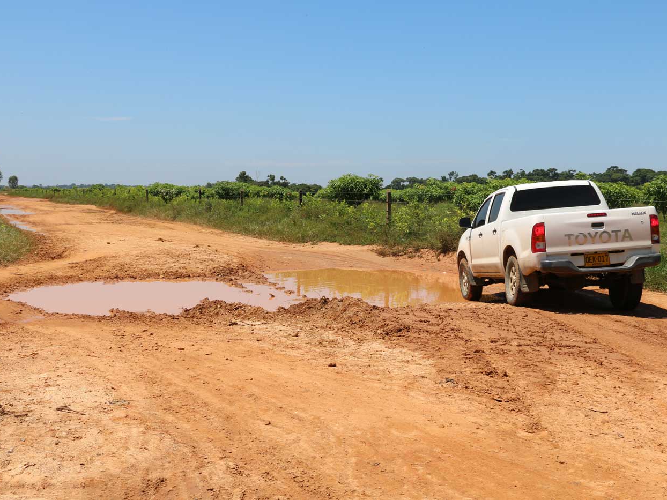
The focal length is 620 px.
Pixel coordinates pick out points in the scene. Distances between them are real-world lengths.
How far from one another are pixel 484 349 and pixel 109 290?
334 inches

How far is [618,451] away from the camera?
4428 mm

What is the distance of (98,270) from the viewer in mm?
15005

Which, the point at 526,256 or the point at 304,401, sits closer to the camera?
the point at 304,401

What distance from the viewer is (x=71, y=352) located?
283 inches

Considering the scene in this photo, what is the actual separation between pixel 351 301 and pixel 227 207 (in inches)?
959

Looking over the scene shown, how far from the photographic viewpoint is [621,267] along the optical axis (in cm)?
907

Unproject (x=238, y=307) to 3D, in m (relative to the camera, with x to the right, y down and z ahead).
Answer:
(-1.55, 0.95, 10.19)

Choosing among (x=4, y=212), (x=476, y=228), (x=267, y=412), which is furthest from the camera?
(x=4, y=212)

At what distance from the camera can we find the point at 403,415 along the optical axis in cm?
514

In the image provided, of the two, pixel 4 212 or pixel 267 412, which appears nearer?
pixel 267 412

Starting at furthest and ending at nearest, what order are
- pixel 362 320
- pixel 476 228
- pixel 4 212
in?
pixel 4 212 > pixel 476 228 > pixel 362 320

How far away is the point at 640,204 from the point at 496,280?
88.7 ft

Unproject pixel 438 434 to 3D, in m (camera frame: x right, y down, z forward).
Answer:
(0.80, 1.40, 4.73)

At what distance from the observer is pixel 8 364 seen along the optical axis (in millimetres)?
6558

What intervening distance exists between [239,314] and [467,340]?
379 cm

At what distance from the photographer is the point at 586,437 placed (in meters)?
4.69

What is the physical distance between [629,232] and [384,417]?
583 centimetres

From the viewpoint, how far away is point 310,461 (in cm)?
426

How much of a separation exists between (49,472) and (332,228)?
20.2 m

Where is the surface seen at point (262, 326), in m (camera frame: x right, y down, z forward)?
(-1.03, 1.11, 9.02)

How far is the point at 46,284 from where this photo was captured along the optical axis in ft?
43.7
